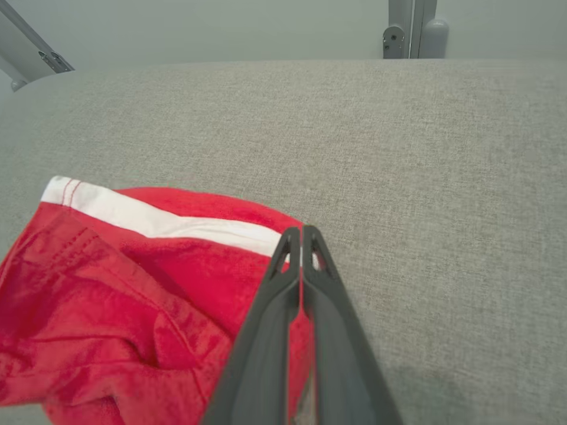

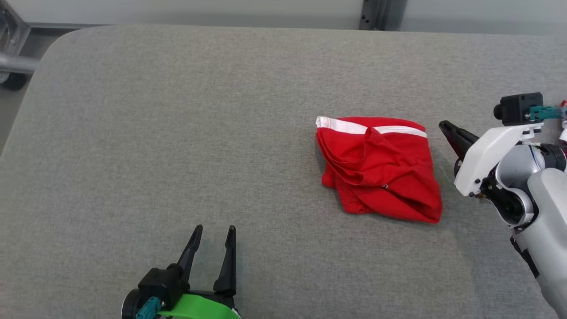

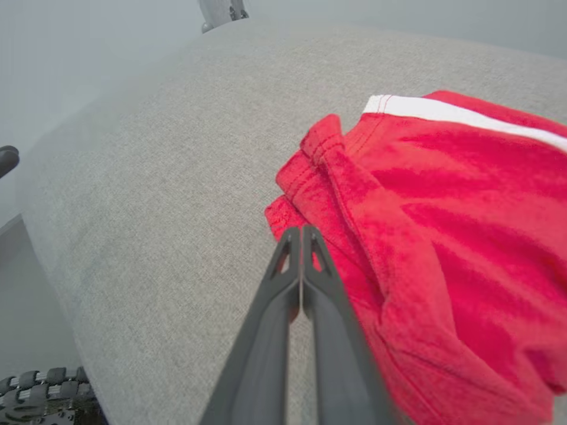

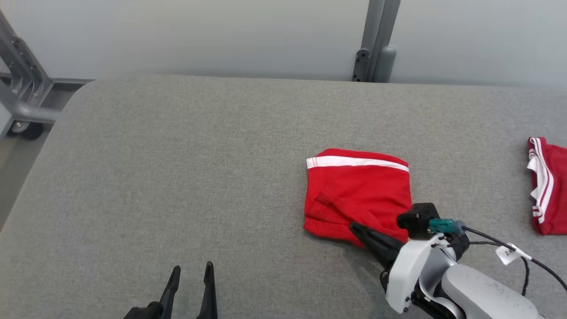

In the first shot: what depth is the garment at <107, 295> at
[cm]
15.8 centimetres
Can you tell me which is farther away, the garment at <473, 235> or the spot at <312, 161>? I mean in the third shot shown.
the spot at <312, 161>
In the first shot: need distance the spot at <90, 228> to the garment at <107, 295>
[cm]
4.0 centimetres
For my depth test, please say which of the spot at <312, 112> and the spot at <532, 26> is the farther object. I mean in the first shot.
the spot at <532, 26>
